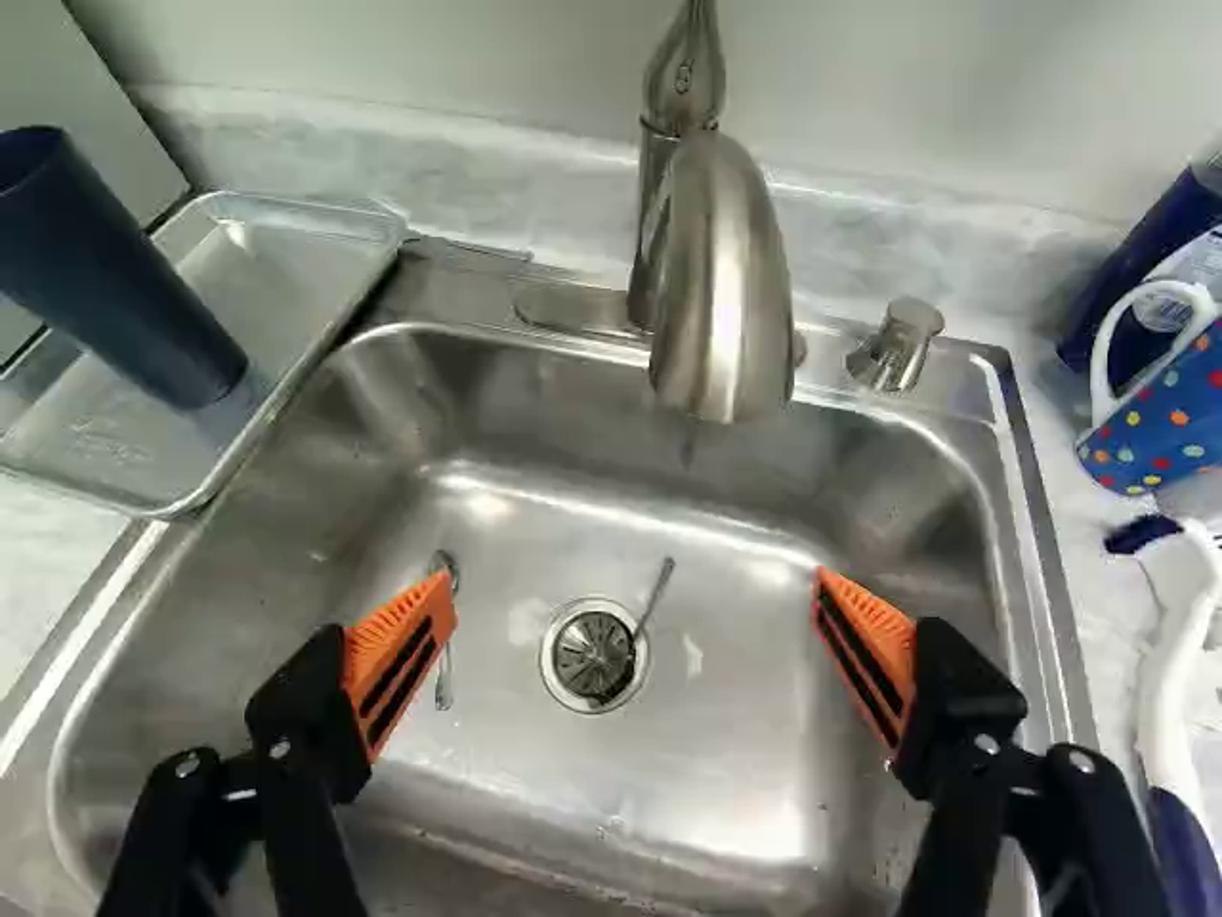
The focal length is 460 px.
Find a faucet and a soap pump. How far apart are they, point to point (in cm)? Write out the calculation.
Faucet: pixel (724, 287), depth ≈ 14.9 cm
Soap pump: pixel (898, 344), depth ≈ 35.0 cm
Difference in the image plane ≈ 18.1 cm
Depth difference = 35.0 - 14.9 = 20.1 cm
Distance = √(difference in the image plane² + depth difference²) = √(18.1² + 20.1²) = 27.0 cm
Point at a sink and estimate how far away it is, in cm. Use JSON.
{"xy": [537, 767], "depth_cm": 42.7}
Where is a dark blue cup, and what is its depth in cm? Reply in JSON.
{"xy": [121, 268], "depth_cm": 26.7}
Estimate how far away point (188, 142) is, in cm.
43.3
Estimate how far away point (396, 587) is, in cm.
48.7
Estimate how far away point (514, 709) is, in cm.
45.2
